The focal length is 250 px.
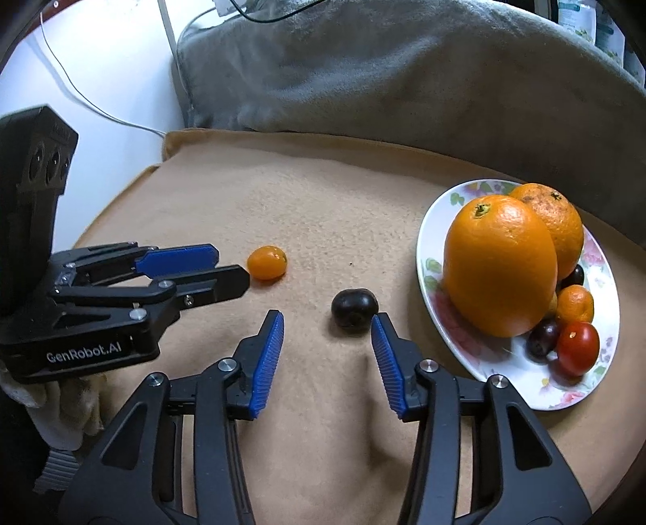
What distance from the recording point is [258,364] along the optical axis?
0.079 meters

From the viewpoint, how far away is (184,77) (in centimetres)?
28.5

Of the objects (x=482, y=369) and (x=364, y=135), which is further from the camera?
(x=364, y=135)

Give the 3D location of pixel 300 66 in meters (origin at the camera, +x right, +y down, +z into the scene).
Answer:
(-0.025, -0.195, 0.201)

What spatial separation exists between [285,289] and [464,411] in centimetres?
13.2

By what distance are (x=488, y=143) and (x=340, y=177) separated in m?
0.149

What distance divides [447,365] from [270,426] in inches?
4.13

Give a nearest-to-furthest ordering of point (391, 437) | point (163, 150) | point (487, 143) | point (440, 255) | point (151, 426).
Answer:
point (151, 426) < point (391, 437) < point (440, 255) < point (487, 143) < point (163, 150)

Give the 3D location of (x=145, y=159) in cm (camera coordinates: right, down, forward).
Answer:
(-30.3, -16.2, 31.7)

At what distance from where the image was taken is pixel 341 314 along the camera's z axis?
0.442ft

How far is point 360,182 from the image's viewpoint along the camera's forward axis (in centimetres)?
22.5

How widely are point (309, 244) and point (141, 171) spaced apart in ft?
1.151

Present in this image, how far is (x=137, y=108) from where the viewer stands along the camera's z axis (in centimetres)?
26.1

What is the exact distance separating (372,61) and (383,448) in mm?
282

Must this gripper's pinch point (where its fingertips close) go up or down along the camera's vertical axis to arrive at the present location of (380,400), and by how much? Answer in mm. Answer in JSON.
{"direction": "down", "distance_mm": 42}

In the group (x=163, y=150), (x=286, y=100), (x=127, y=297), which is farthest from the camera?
(x=163, y=150)

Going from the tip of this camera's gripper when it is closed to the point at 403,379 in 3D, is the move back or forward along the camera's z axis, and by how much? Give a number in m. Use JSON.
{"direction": "back", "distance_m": 0.057}

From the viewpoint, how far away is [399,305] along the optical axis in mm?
149

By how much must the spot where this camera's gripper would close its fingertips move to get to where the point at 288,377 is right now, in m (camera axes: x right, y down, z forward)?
(-0.022, 0.034, 0.000)

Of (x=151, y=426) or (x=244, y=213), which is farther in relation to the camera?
(x=244, y=213)

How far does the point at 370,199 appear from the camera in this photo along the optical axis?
210mm

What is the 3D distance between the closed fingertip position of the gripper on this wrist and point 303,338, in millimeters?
25

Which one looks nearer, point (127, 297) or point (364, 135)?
point (127, 297)

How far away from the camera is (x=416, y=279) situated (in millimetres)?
158

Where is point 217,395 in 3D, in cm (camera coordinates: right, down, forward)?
(-3.2, 4.1, 6.0)

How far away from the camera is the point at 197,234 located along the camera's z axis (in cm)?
21.6

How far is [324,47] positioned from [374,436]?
305mm
